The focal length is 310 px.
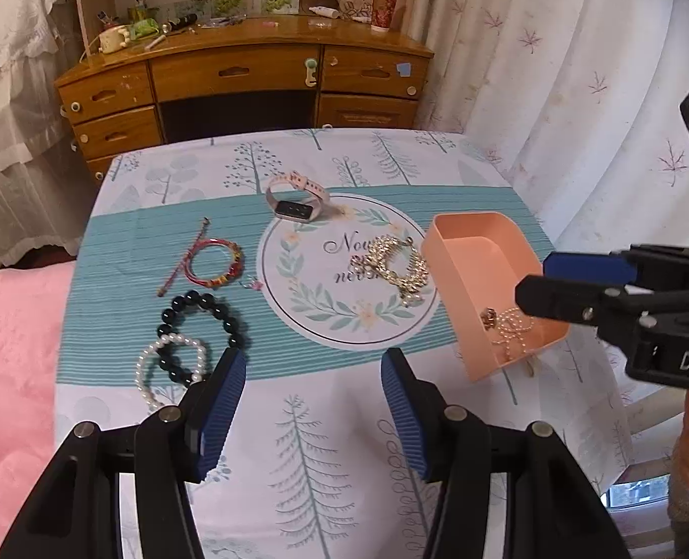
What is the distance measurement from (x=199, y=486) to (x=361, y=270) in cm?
26.2

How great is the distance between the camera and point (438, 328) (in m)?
0.303

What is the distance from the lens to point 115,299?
0.260 metres

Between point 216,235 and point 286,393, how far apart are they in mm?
190

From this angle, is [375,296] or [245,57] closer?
[375,296]

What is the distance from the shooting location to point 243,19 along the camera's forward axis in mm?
771

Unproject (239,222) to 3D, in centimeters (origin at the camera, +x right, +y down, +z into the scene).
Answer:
(-12.1, -6.6, 33.8)

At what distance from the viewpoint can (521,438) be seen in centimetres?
7.2

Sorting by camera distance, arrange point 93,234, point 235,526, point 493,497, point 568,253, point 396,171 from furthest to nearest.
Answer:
point 396,171 > point 93,234 > point 493,497 > point 235,526 > point 568,253

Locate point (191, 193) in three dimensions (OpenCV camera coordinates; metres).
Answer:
(-0.196, -0.111, 0.353)

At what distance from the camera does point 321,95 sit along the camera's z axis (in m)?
0.811

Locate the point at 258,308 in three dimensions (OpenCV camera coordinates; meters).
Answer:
(-0.081, 0.028, 0.285)

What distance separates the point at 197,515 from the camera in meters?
0.173

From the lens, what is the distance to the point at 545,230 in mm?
591

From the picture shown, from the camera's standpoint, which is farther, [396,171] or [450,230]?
[396,171]

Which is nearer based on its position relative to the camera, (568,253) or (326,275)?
(568,253)

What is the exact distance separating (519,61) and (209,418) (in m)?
0.779

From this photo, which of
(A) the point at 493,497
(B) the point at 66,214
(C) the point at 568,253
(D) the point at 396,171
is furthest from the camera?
(B) the point at 66,214

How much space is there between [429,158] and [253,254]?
0.331 meters

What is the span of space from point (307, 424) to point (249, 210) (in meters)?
0.249

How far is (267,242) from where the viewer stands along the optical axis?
0.329m

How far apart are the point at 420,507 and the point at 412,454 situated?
7.68 inches

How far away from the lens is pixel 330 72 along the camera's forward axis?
2.463ft
